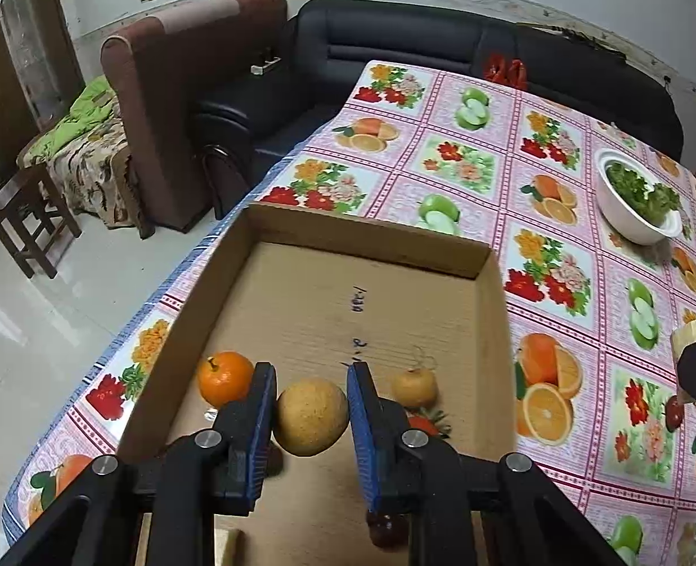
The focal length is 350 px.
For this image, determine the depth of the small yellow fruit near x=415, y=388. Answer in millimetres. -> 192
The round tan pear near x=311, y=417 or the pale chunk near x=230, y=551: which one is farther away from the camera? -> pale chunk
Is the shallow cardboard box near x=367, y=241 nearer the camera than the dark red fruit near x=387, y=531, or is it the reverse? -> dark red fruit
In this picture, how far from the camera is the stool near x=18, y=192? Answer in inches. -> 39.3
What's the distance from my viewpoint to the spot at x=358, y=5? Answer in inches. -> 46.2
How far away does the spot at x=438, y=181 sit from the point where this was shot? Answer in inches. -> 14.1
